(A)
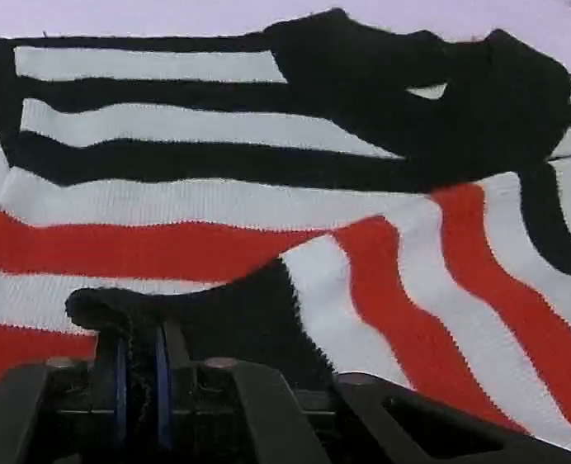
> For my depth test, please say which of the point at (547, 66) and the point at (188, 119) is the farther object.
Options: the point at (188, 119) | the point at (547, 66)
the point at (547, 66)
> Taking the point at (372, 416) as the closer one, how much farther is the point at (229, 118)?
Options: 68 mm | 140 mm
140 mm
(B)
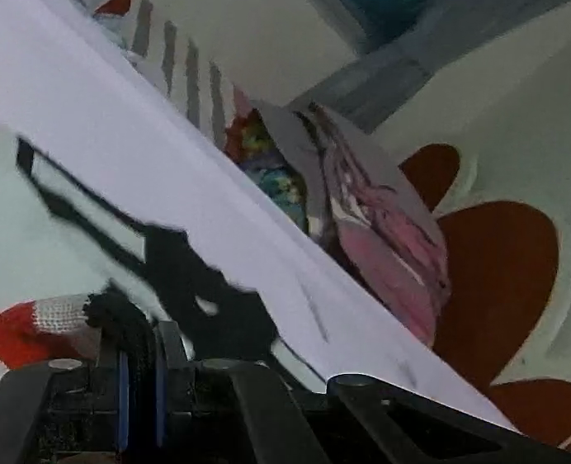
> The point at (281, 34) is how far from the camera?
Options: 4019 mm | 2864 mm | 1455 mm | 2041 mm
2041 mm
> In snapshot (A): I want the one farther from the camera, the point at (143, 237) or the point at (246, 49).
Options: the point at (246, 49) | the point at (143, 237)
the point at (246, 49)
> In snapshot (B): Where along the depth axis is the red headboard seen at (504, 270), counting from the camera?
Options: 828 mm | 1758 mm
1758 mm
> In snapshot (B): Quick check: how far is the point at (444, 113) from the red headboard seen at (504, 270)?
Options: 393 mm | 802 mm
802 mm
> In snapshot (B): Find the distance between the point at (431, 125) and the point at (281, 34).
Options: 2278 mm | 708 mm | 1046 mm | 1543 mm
708 mm
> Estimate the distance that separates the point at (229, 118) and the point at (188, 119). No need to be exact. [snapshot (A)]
15 mm.
